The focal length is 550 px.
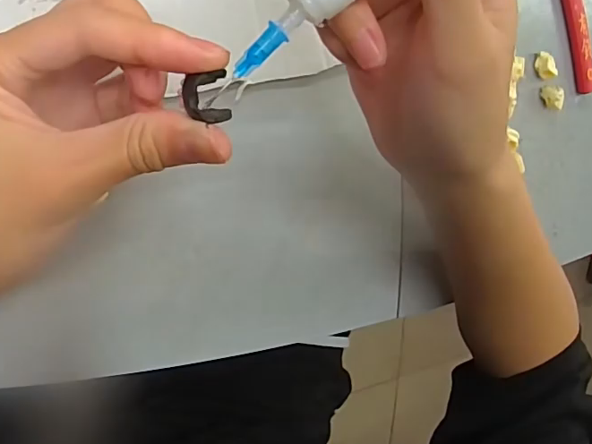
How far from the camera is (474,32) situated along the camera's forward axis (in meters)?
0.143

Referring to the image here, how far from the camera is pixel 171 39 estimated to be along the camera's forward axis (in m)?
0.137

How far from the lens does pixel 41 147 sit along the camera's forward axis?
148 millimetres

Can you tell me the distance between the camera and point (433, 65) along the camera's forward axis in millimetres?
152

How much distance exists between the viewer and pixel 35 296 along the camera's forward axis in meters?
0.222
